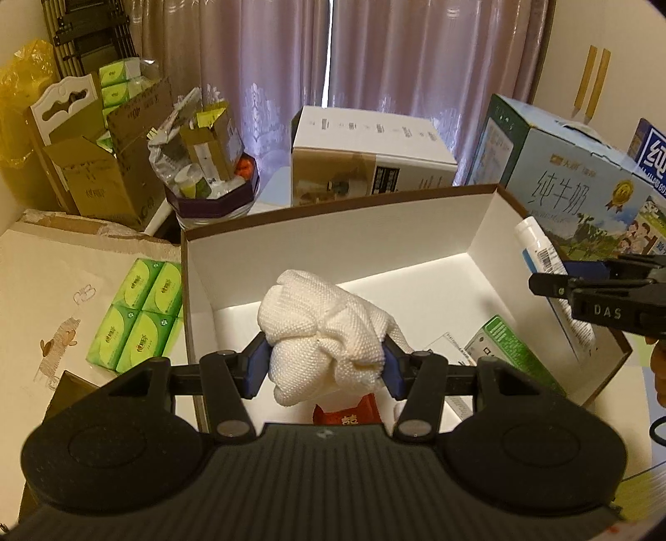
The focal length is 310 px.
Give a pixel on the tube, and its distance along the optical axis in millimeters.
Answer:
(541, 254), 214 millimeters

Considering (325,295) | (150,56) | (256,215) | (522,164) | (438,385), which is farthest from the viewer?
(150,56)

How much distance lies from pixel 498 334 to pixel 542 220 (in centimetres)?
19.9

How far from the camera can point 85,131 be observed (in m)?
0.75

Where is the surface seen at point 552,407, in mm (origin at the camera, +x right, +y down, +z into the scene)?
(56, 36, 56)

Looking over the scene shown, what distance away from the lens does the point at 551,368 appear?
264 millimetres

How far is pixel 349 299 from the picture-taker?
142 mm

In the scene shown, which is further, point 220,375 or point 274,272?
point 274,272

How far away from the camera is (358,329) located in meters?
0.13

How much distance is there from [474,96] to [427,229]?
1058mm

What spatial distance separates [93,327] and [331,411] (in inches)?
25.36

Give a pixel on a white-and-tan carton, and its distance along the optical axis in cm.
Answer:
[371,154], 30.4 cm

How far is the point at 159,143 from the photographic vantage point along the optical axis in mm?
729

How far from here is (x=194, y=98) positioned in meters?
0.79

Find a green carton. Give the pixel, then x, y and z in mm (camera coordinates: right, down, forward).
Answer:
(508, 350), at (167, 78, 240)

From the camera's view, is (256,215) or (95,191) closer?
(256,215)

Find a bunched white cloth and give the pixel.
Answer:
[325, 329]

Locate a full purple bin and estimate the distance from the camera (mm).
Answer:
[208, 187], 835 mm

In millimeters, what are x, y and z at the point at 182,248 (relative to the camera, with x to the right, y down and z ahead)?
(-109, -12, 220)

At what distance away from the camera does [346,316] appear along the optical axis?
13.1 centimetres

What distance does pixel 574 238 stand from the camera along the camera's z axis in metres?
0.35

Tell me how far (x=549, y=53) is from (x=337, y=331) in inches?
51.23
